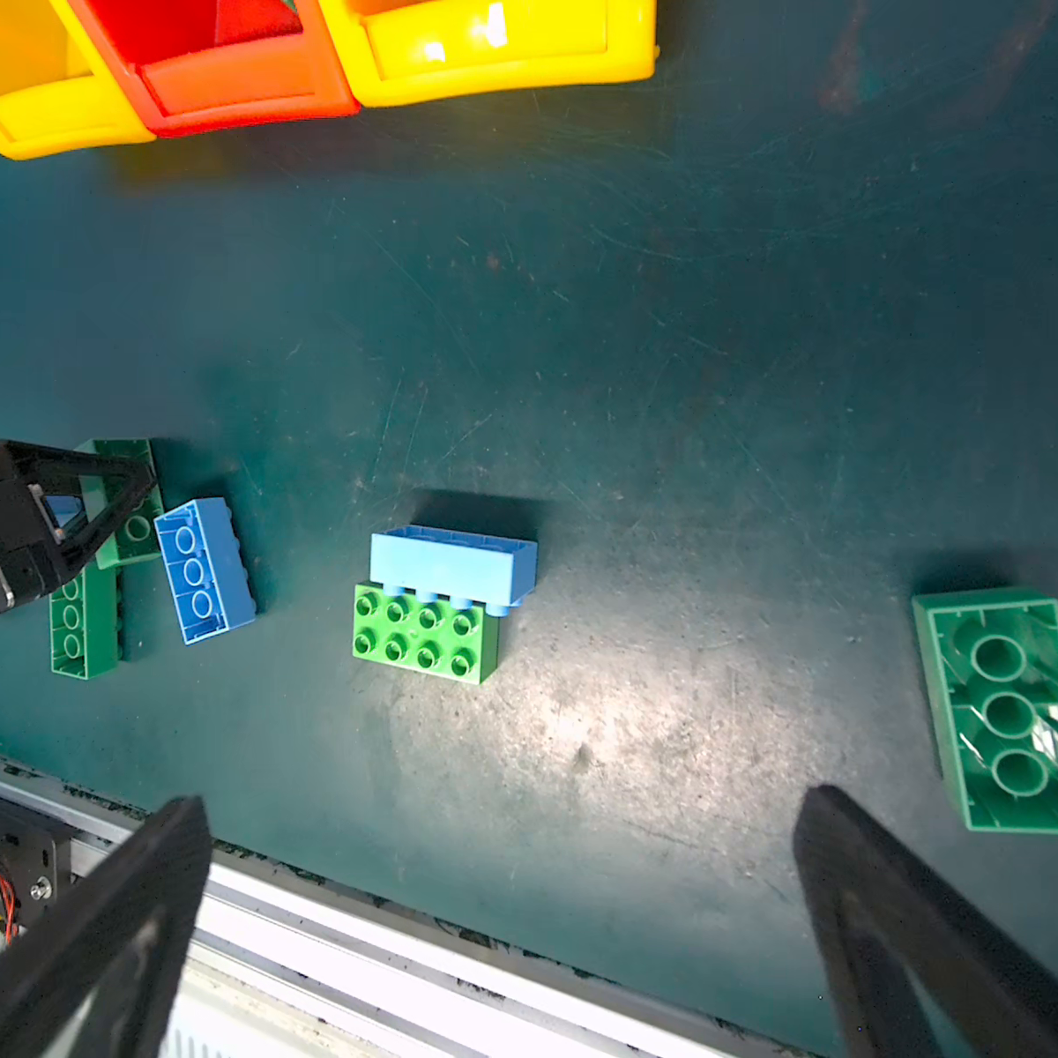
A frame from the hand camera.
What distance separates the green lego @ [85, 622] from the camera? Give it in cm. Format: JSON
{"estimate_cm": 33.4}
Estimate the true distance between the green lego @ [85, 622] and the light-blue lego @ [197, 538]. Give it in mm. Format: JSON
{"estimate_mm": 98}
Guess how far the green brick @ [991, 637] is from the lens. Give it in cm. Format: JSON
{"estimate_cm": 17.4}
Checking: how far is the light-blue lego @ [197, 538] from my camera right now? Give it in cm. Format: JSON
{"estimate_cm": 30.0}
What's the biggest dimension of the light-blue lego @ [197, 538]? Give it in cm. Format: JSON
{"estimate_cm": 6.5}
